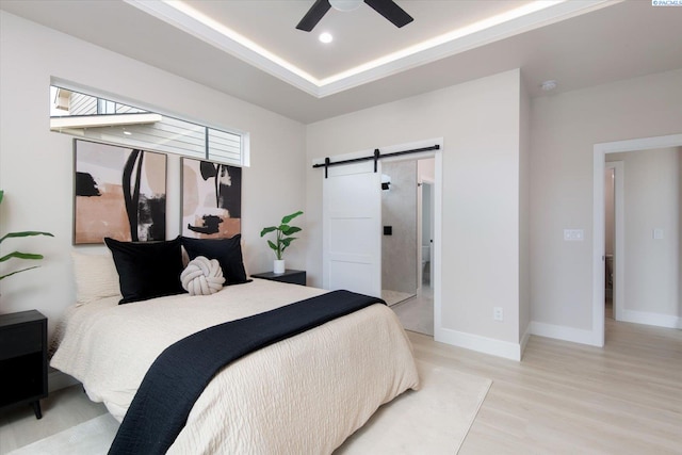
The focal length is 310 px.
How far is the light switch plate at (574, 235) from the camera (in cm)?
329.3
